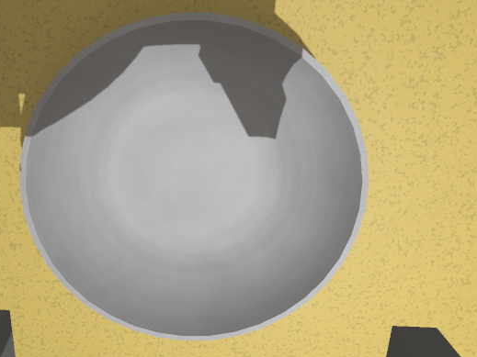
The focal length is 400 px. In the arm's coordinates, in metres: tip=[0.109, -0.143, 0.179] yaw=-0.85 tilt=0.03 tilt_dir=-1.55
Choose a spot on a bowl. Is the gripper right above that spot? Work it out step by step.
Bowl: pixel (194, 176)
Where the gripper would land: (199, 188)
Error right in the picture ≈ -0.003 m
Error up in the picture ≈ 0.007 m
Picture right, in the arm's axes = (cos(yaw), sin(yaw)) = (cos(-0.85), sin(-0.85)) = (0.660, -0.751)
Picture up, in the arm's axes = (-sin(yaw), cos(yaw)) = (0.751, 0.660)
Move = error right × picture right + error up × picture up = -0.003 × (0.660, -0.751) + 0.007 × (0.751, 0.660) = (0.003, 0.007) m
Goal = tip + move = (0.109, -0.143) + (0.003, 0.007) = (0.112, -0.136) m
Length of the move = √(0.003² + 0.007²) = 0.008 m
Lined up (within 0.02 m)? 0.008 < 0.02, so yes
